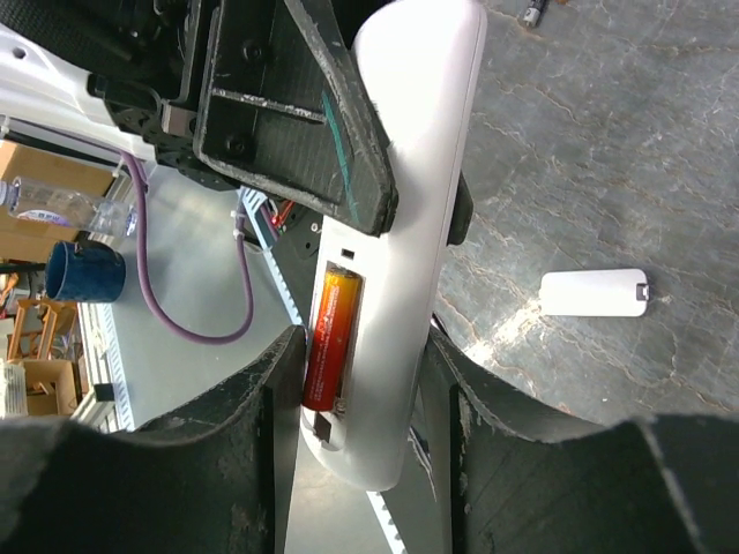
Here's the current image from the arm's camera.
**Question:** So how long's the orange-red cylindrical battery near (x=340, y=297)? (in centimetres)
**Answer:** 4.3 centimetres

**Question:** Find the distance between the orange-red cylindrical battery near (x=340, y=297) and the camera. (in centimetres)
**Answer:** 12.9 centimetres

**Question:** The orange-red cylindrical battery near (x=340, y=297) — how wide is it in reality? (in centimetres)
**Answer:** 1.1 centimetres

